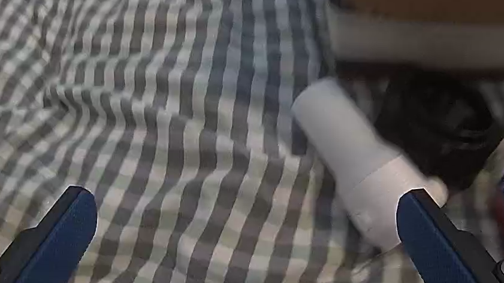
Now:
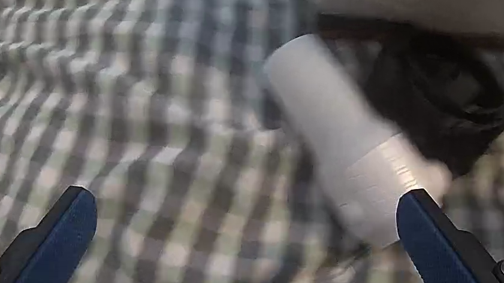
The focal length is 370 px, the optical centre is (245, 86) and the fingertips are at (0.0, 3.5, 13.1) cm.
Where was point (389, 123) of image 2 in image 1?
[394, 147]
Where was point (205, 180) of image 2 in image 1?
[245, 196]
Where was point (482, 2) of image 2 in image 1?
[476, 42]
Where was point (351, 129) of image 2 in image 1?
[363, 153]
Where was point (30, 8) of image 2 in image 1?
[88, 55]
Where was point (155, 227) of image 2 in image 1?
[205, 234]
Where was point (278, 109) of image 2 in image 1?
[305, 139]
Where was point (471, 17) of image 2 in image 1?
[467, 55]
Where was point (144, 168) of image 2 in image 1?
[196, 187]
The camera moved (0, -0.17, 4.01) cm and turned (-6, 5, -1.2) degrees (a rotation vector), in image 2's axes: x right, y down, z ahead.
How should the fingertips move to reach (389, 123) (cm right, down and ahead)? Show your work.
In image 1: (394, 147)
Lens distortion: too large to triangulate
Estimated depth ≈ 15.0 cm
Right of the camera ≈ 6.2 cm
Down from the camera ≈ 1.6 cm
Offset = (right, down, depth) - fingertips = (6.2, 1.6, 15.0) - (0.0, 3.5, 13.1) = (6.2, -1.9, 1.9) cm
Between the fingers? no
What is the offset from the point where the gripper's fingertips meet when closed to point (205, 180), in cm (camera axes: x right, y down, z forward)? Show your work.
In image 1: (245, 196)
Lens distortion: small
Corrected for the turn = (245, 196) rotated by (6, -5, 1.2) degrees = (211, 155)
Parallax in y = 155 - 180 = -25 px
Pixels from centre = 155 - 86 = 69 px
Depth = (focal length × move down - pixels from centre × move ahead) / parallax = (370 × (-0.17) - 69 × 4.01) / (-25) = (-62.9 - 276.69) / (-25) = -339.59 / (-25) = 13.6 cm
Right of the camera = (x - centre x) × depth / focal length = (205 - 245) × 13.6 / 370 = -1.5 cm
Down from the camera = (y - centre y) × depth / focal length = (180 - 86) × 13.6 / 370 = 3.5 cm
Offset = (right, down, depth) - fingertips = (-1.5, 3.5, 13.6) - (0.0, 3.5, 13.1) = (-1.5, 0.0, 0.5) cm
Between the fingers? maybe
